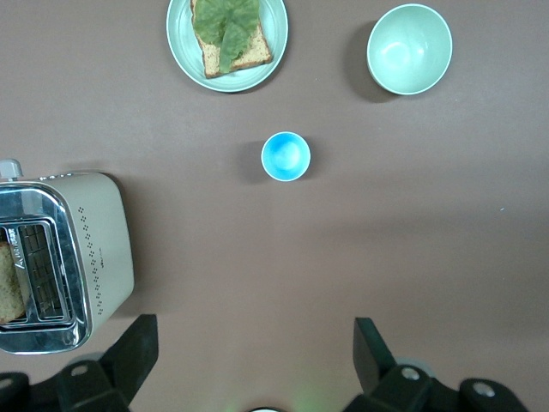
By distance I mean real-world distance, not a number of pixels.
Operator: How far is the spot at <467, 16> located from the spot at <328, 74>? Roughly is fine. Tell me briefly.
Robot: Roughly 10 inches in a straight line.
Operator: Does the gap between the lens and the spot at <467, 16> exceed 10 inches? (Y/N)
Robot: Y
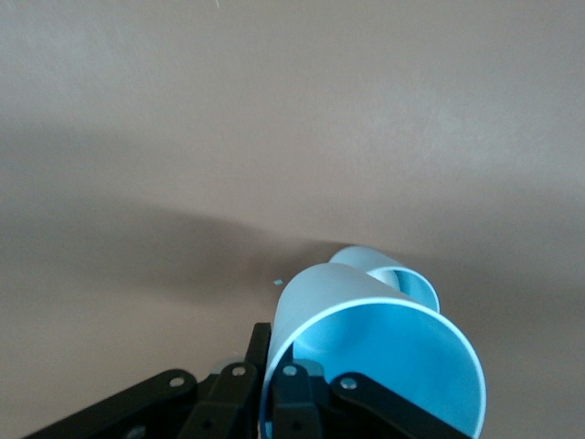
Operator: How far is the spot at <397, 249> located from the spot at <70, 262>? Roughly is fine. Tell me briefly.
Robot: Roughly 11 inches in a straight line.
Operator: Does the gap between the lens and the spot at <397, 249> exceed 8.9 inches? (Y/N)
Robot: Y
